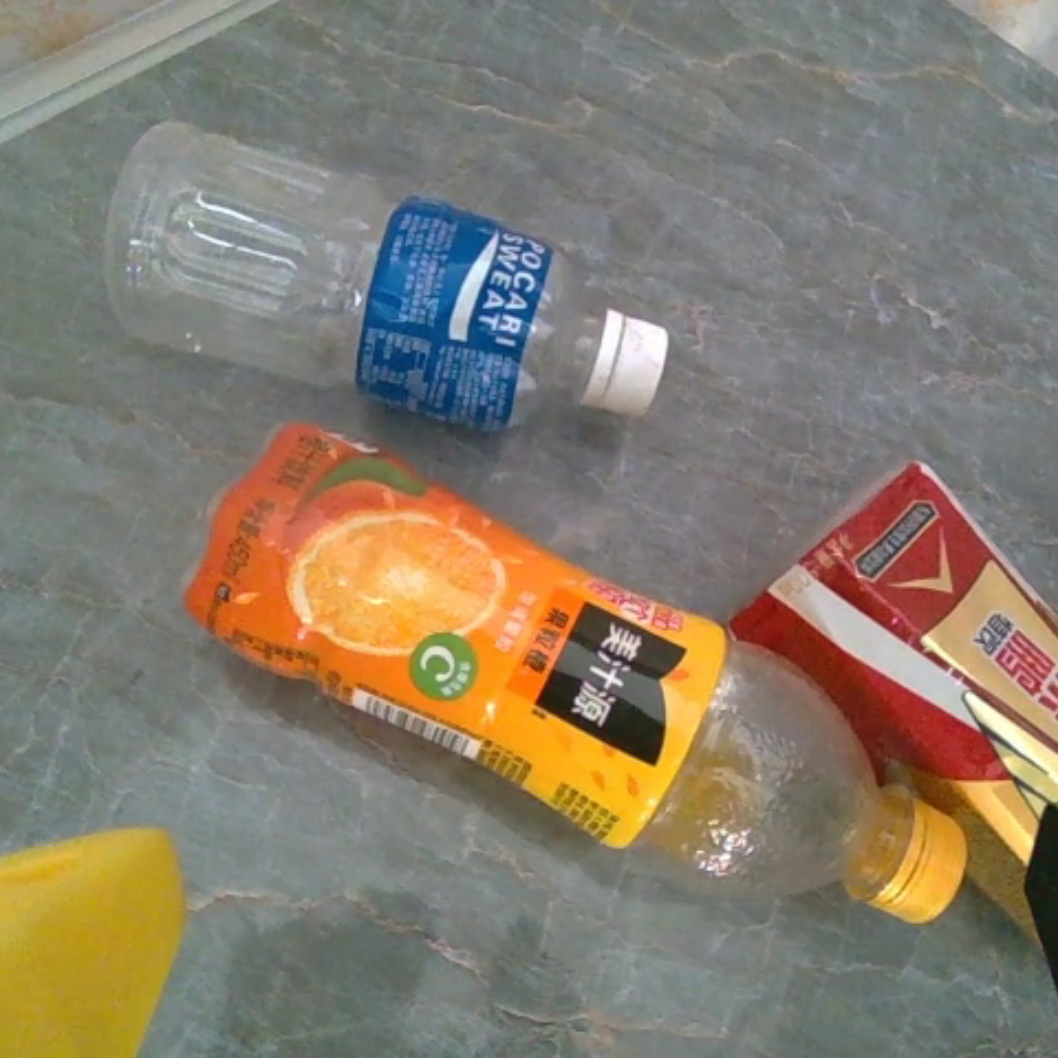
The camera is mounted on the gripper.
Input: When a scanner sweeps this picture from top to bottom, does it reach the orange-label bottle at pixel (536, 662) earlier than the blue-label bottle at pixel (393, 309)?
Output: no
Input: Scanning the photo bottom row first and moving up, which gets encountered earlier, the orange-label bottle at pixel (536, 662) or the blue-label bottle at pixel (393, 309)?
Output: the orange-label bottle
